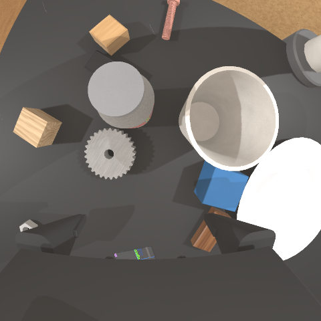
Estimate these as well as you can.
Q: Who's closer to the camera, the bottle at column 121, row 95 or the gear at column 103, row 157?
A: the bottle
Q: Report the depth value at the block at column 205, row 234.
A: about 9.4 inches
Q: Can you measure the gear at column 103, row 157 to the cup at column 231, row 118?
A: about 5.7 inches
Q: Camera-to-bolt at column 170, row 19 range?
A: about 7.9 inches
